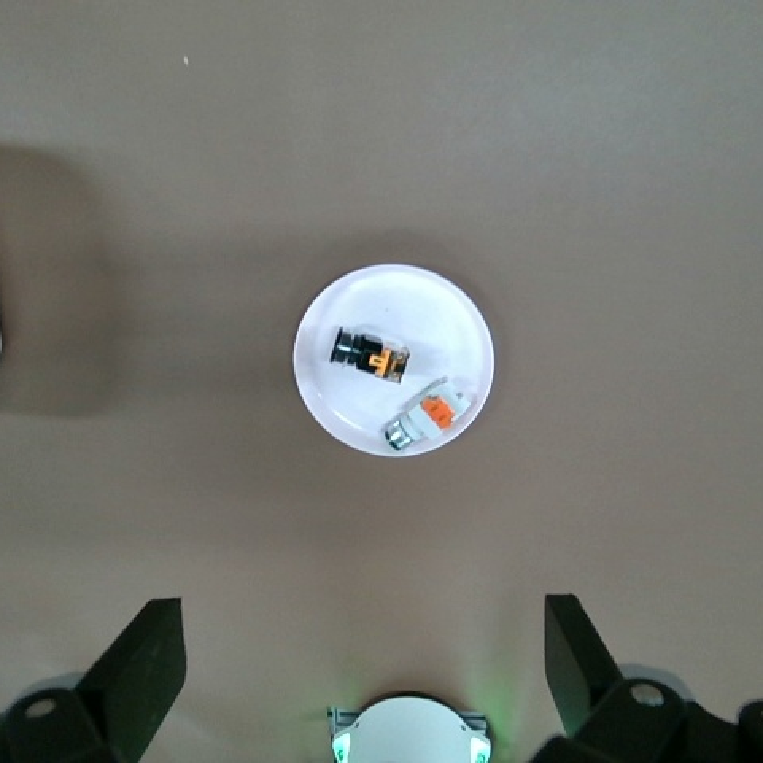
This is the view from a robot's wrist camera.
### If the end effector should aim straight at the white plate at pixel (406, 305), what in-plane move is needed?
16 mm to the right, 84 mm up

### camera to the white plate distance pls
Approximately 561 mm

